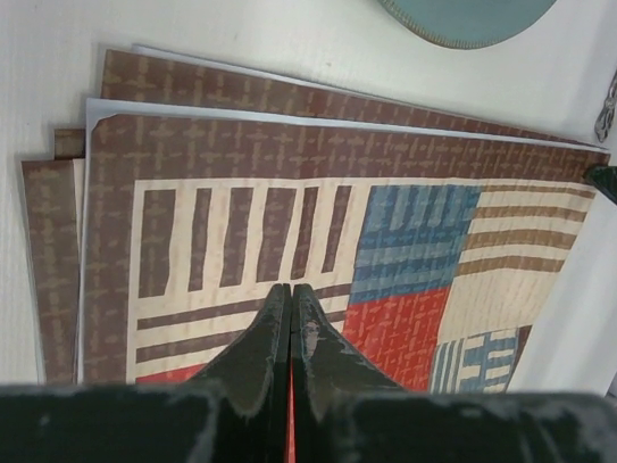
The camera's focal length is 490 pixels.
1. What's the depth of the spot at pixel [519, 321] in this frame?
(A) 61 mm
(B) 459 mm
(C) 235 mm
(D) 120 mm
B
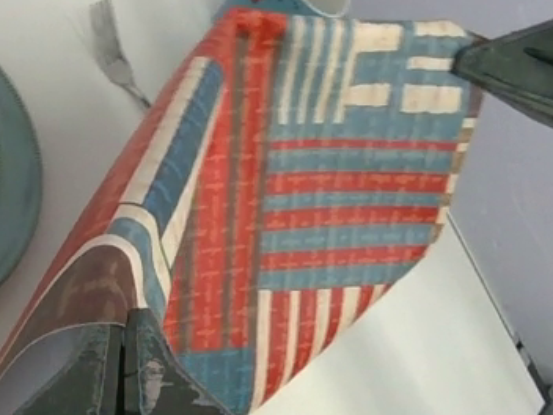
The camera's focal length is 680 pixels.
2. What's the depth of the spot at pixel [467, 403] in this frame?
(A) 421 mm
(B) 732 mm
B
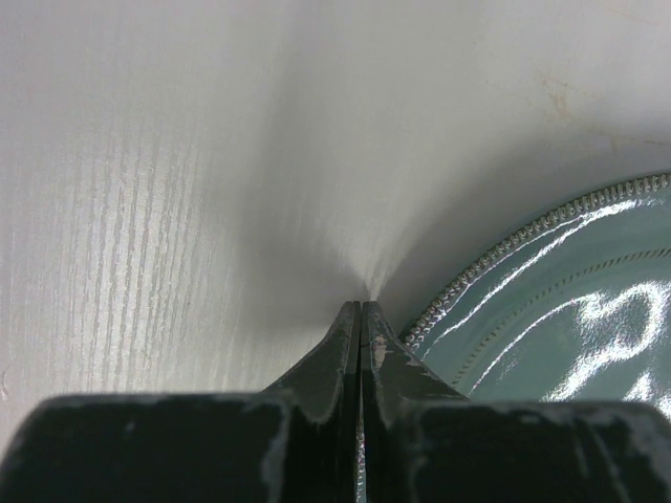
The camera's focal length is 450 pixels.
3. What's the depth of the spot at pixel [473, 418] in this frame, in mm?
31 mm.
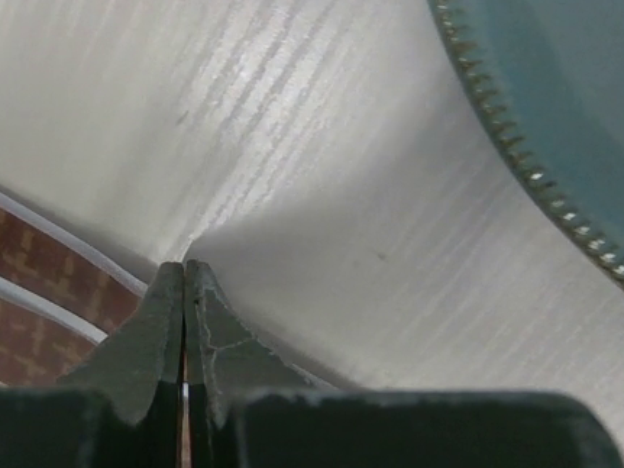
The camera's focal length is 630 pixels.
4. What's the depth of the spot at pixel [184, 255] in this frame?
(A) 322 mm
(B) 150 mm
B
